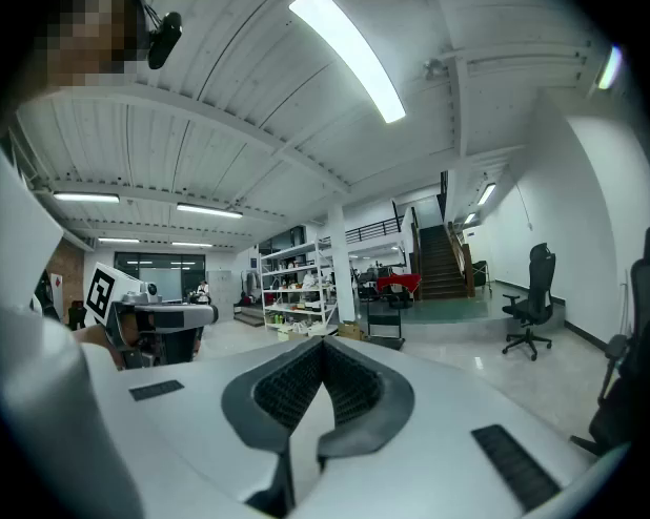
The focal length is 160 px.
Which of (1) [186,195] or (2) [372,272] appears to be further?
(2) [372,272]

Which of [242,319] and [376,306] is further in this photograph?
[242,319]

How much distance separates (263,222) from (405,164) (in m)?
3.67

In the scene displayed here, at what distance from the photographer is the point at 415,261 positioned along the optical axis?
12.858 ft

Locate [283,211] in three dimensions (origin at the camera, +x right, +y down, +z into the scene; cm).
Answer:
(-101.5, -117.0, 372.4)

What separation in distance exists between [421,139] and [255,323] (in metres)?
5.41

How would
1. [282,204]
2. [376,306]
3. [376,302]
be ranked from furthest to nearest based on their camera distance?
1. [376,302]
2. [376,306]
3. [282,204]

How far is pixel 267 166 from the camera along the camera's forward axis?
6.762ft

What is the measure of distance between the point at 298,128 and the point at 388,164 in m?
1.55

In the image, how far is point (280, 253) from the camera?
3401mm

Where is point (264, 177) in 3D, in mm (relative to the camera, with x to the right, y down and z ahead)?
(-978, -1337, 2312)

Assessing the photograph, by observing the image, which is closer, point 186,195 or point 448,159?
point 448,159

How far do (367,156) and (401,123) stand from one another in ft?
2.25

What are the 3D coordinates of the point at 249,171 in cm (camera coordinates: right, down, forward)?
(-114.8, -134.5, 211.7)

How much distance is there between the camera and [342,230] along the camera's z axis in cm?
312.1

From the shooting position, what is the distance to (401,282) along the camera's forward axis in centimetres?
314.7

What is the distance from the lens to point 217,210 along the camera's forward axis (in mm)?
2387

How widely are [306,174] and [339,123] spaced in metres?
1.08

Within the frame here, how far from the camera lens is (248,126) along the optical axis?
1.30 meters

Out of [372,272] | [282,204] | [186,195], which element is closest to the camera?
[186,195]

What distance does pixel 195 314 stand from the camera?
15.5cm

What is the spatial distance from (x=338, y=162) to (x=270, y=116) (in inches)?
46.86

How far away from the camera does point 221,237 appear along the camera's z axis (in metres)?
4.54
